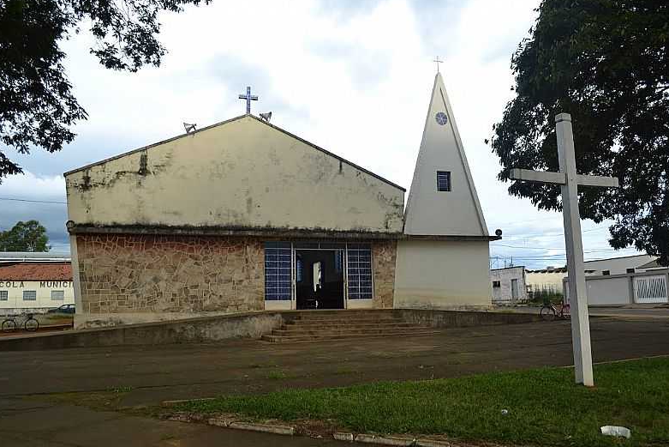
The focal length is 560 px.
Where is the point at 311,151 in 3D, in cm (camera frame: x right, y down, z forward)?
(-78, -243, 1907)

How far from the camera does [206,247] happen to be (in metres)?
17.4

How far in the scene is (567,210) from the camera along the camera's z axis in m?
7.16

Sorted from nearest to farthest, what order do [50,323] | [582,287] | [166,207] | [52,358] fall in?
[582,287] < [52,358] < [166,207] < [50,323]

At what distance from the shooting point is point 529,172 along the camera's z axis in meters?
6.74

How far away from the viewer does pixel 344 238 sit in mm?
18811

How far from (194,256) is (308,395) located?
1163cm

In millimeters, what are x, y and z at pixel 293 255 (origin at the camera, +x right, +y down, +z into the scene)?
(-1369, 1054, 18758)

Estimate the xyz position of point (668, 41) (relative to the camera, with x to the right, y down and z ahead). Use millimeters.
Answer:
(5450, -2963, 9164)

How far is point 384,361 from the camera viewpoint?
10318 mm

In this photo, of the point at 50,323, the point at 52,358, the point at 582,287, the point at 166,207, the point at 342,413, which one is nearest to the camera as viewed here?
the point at 342,413

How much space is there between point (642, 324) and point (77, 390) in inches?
602

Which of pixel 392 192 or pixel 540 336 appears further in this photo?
pixel 392 192

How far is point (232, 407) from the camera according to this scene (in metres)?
5.93

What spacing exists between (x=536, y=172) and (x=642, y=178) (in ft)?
22.1

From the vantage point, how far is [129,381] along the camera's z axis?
8581 mm

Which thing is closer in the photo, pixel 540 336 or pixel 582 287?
pixel 582 287

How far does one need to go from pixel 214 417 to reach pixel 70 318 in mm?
25357

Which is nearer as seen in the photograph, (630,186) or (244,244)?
(630,186)

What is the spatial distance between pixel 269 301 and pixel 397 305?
441 centimetres

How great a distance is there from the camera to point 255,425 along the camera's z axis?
205 inches

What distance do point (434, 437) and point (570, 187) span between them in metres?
4.03

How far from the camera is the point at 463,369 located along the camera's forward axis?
9.02 metres
